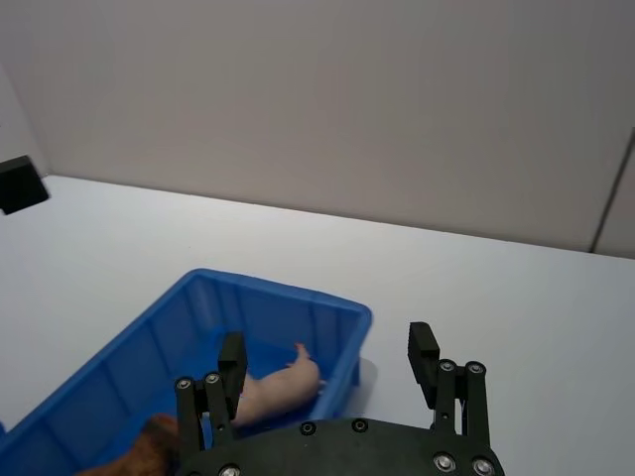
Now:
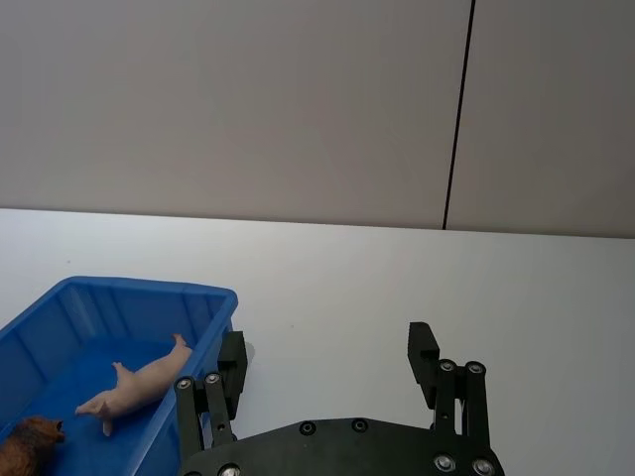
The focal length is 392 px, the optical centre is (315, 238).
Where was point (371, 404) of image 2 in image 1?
[522, 461]
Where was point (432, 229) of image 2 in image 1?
[573, 250]
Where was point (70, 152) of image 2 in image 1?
[191, 137]
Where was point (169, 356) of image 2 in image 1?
[292, 368]
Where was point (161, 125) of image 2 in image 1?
[282, 115]
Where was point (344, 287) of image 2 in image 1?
[475, 309]
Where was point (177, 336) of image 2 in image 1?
[299, 346]
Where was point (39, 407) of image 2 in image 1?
[163, 398]
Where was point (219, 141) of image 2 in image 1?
[341, 134]
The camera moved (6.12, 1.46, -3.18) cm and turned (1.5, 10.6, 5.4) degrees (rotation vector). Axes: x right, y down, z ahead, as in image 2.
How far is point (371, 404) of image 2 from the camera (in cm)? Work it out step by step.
In image 1: (522, 461)
Lens distortion: small
Without the rotation = (522, 461) rotated by (-1.5, -10.6, -5.4) degrees = (457, 440)
Disparity in x = 457 - 371 = 86 px
Pixels from centre = 457 - 315 = 142 px
Depth = (focal length * move right - pixels from centre * move ahead) / disparity = (392 * 6.12 - 142 * (-3.18)) / 86 = (2399.04 - (-451.56)) / 86 = 2850.6 / 86 = 33.1 cm
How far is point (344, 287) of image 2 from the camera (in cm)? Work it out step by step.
In image 1: (475, 309)
Lens distortion: small
Without the rotation = (475, 309) rotated by (-1.5, -10.6, -5.4) degrees = (402, 304)
Disparity in x = 402 - 344 = 58 px
Pixels from centre = 402 - 315 = 87 px
Depth = (focal length * move right - pixels from centre * move ahead) / disparity = (392 * 6.12 - 87 * (-3.18)) / 58 = (2399.04 - (-276.66)) / 58 = 2675.7 / 58 = 46.1 cm
